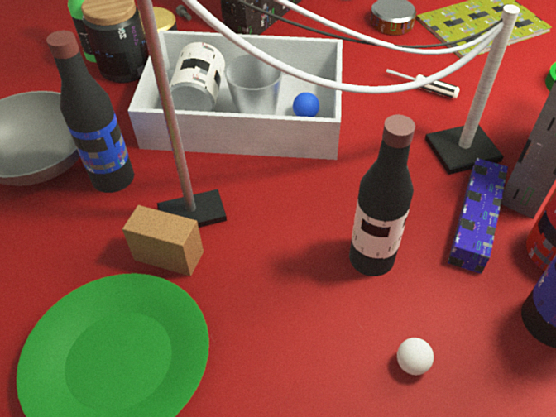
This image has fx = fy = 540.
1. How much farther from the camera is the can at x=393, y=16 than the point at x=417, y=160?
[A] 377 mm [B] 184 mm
[B] 184 mm
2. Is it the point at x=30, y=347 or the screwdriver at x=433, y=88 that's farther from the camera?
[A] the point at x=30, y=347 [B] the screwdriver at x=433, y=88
[B] the screwdriver at x=433, y=88
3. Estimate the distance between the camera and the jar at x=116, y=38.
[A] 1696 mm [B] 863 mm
[B] 863 mm
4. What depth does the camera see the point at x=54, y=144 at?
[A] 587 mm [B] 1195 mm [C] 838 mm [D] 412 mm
[C] 838 mm
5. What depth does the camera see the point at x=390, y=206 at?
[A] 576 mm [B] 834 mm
[A] 576 mm
